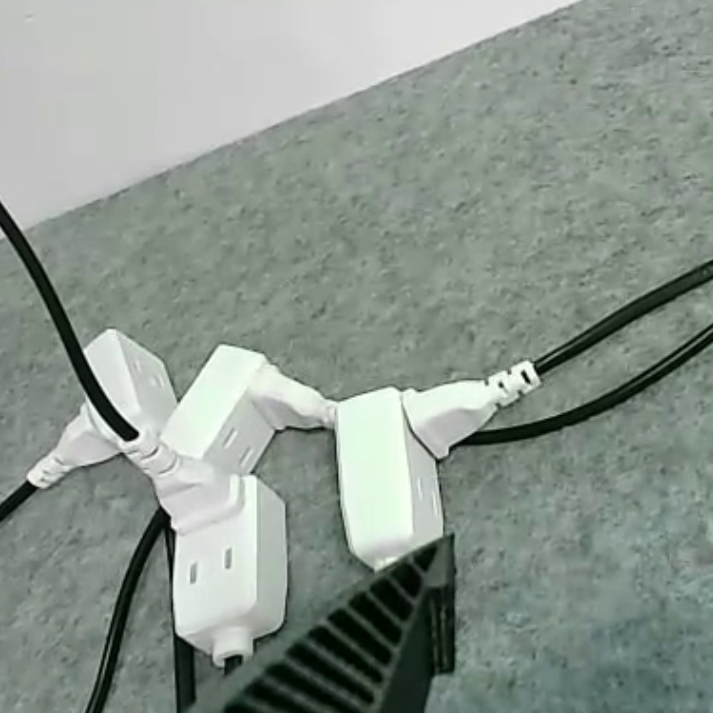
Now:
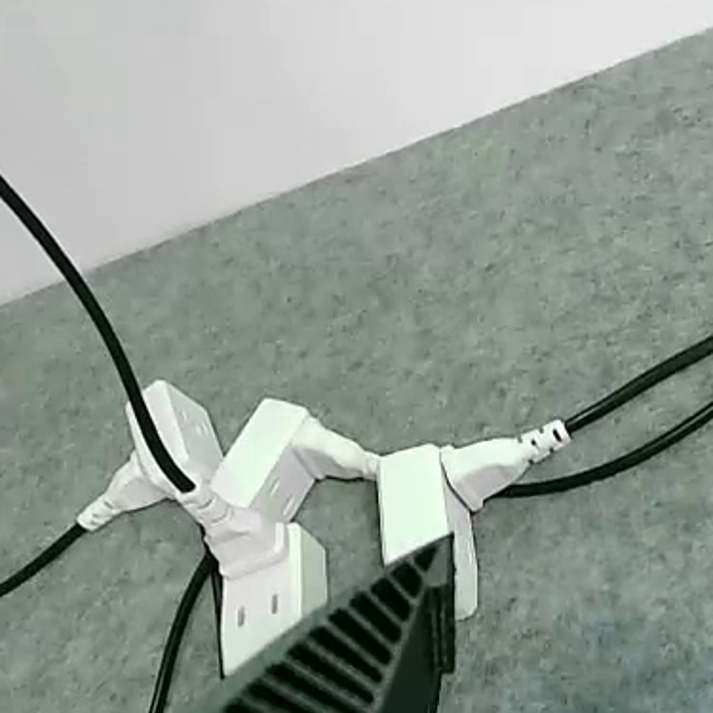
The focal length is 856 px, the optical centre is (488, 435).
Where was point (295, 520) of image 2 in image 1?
[254, 472]
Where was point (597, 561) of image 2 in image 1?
[569, 509]
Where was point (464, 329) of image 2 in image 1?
[432, 272]
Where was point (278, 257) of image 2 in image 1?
[240, 202]
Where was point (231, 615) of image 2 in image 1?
[182, 571]
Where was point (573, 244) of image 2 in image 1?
[546, 180]
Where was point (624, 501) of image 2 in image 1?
[598, 446]
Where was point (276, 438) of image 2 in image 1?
[231, 386]
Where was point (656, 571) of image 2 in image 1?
[631, 518]
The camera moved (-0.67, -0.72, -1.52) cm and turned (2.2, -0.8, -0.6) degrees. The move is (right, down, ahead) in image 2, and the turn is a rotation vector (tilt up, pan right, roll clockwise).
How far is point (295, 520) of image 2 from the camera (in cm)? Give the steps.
Same point in image 1: (254, 472)
Lens distortion: small
With the camera's turn undone = (254, 472) rotated by (-2.2, 0.8, 0.6) degrees = (266, 502)
Disparity in x = 266 - 295 = -29 px
Pixels from centre = 266 - 488 = -222 px
Depth = (focal length · move right - pixels from centre · move ahead) / disparity = (856 · (-0.67) - (-222) · (-1.52)) / (-29) = (-573.52 - 337.44) / (-29) = -910.96 / (-29) = 31.4 cm
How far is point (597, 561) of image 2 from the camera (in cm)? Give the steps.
Same point in image 1: (569, 509)
Lens distortion: small
With the camera's turn undone = (569, 509) rotated by (-2.2, 0.8, 0.6) degrees = (580, 543)
Disparity in y = 543 - 561 = -18 px
Pixels from centre = 543 - 435 = 108 px
Depth = (focal length · move down - pixels from centre · move ahead) / disparity = (856 · (-0.72) - 108 · (-1.52)) / (-18) = (-616.32 - (-164.16)) / (-18) = -452.16 / (-18) = 25.1 cm
